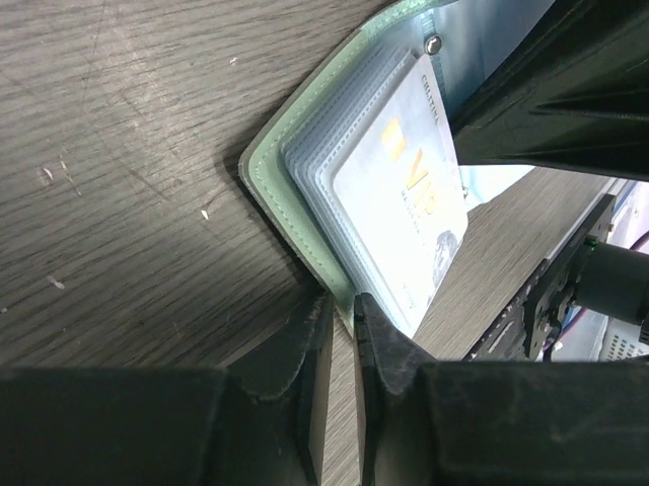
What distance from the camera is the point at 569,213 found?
356 millimetres

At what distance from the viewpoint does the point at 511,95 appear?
0.130m

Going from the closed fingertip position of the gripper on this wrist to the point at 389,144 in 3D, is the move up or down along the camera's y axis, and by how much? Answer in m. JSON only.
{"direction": "up", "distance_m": 0.047}

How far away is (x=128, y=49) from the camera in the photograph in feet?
0.282

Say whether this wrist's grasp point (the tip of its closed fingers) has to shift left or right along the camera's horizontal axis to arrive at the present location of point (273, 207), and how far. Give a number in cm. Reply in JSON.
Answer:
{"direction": "left", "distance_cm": 1.8}

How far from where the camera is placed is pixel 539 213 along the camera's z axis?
29.9 centimetres

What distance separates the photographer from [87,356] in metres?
0.099

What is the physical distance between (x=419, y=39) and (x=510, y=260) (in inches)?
7.52

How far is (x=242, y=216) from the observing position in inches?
4.61

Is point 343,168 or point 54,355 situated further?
point 343,168

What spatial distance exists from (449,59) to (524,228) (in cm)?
17.7

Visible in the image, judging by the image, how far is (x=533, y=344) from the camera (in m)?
0.361

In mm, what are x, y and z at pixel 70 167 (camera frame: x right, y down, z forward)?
(-48, -14, 85)

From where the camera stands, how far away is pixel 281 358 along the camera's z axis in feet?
0.281

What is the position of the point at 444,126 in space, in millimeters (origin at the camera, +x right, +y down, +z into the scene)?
(40, -39, 144)

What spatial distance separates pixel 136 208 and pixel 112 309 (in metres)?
0.023

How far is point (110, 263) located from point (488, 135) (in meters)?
0.120

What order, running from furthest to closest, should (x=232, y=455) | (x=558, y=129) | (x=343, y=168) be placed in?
(x=558, y=129) > (x=343, y=168) > (x=232, y=455)

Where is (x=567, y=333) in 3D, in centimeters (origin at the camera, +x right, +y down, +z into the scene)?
(28.3, 10.6, 49.3)

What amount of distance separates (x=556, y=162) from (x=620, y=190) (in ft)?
1.390

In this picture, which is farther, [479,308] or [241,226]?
[479,308]

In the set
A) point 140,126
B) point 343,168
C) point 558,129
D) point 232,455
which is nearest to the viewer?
point 232,455

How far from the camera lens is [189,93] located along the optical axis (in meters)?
0.097

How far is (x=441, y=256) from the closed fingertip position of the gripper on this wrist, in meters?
0.046

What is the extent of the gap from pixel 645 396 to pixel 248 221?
3.93 inches

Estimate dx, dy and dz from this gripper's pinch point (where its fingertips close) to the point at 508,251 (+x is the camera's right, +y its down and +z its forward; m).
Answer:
(0.113, -0.013, 0.125)

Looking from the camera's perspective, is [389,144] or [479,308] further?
[479,308]
